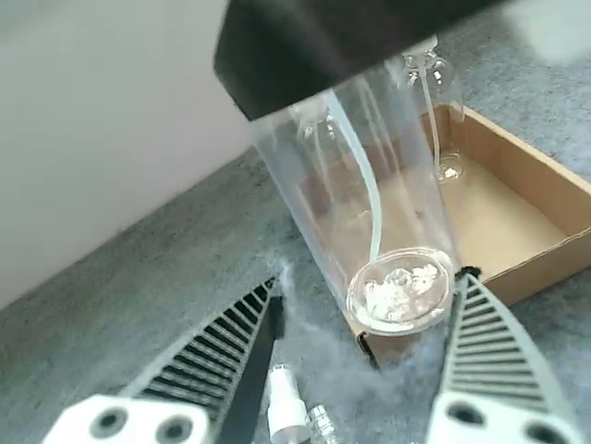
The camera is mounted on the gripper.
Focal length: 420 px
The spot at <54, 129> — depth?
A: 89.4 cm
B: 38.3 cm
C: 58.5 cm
B
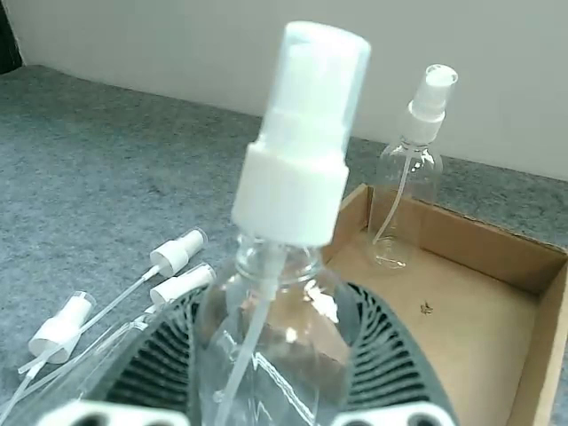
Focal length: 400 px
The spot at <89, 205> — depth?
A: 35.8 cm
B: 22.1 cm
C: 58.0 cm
A
